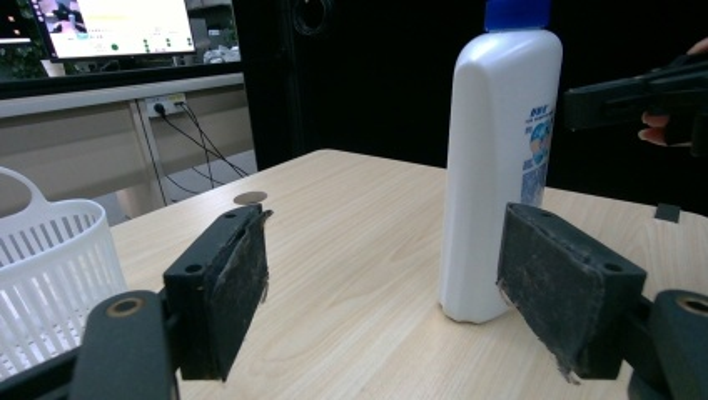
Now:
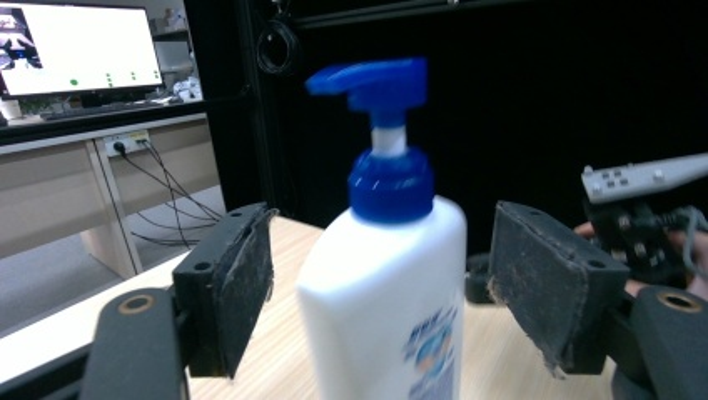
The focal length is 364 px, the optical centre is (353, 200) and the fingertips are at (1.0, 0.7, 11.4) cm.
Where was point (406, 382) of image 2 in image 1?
[523, 152]
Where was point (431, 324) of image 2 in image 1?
[541, 112]
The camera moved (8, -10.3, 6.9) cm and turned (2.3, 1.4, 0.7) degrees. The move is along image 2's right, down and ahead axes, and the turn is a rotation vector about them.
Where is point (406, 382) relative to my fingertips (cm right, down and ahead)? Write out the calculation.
Match in image 1: (523, 152)
Lens distortion: small
With the camera's turn undone = (523, 152) rotated by (-2.3, -1.4, -0.7) degrees = (511, 165)
Disparity in y = 165 − 382 = -217 px
Pixels from centre = 165 − 200 = -35 px
Depth = (focal length × move down − pixels from centre × move ahead) / disparity = (364 × (-10.3) − (-35) × 6.9) / (-217) = (-3749.2 − (-241.5)) / (-217) = -3507.7 / (-217) = 16.2 cm
Right of the camera = (x − centre x) × depth / focal length = (406 − 353) × 16.2 / 364 = 2.4 cm
Down from the camera = (y − centre y) × depth / focal length = (382 − 200) × 16.2 / 364 = 8.1 cm
From the fingertips = (right, down, depth) − fingertips = (2.4, 8.1, 16.2) − (1.0, 0.7, 11.4) = (1.4, 7.4, 4.8) cm
Is that point where the fingertips would close? no
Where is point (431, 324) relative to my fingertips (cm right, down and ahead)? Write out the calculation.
Match in image 1: (541, 112)
Lens distortion: small
With the camera's turn undone = (541, 112) rotated by (-2.3, -1.4, -0.7) degrees = (527, 126)
Disparity in y = 126 − 324 = -198 px
Pixels from centre = 126 − 200 = -74 px
Depth = (focal length × move down − pixels from centre × move ahead) / disparity = (364 × (-10.3) − (-74) × 6.9) / (-198) = (-3749.2 − (-510.6)) / (-198) = -3238.6 / (-198) = 16.4 cm
Right of the camera = (x − centre x) × depth / focal length = (431 − 353) × 16.4 / 364 = 3.5 cm
Down from the camera = (y − centre y) × depth / focal length = (324 − 200) × 16.4 / 364 = 5.6 cm
From the fingertips = (right, down, depth) − fingertips = (3.5, 5.6, 16.4) − (1.0, 0.7, 11.4) = (2.5, 4.9, 5.0) cm
Is that point where the fingertips would close? no
